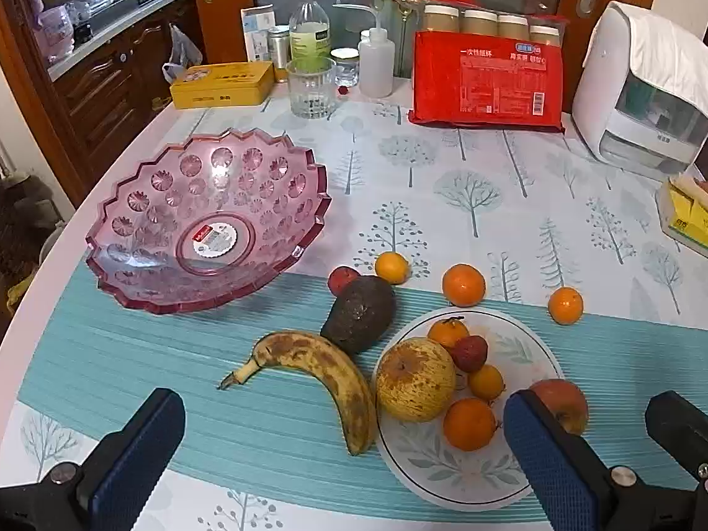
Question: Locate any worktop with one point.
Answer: <466, 187>

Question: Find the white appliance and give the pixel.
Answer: <646, 113>

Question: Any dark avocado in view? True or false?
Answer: true

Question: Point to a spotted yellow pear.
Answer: <415, 379>

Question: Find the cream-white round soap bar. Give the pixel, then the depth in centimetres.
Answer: This image doesn't seem to have a cream-white round soap bar in it.

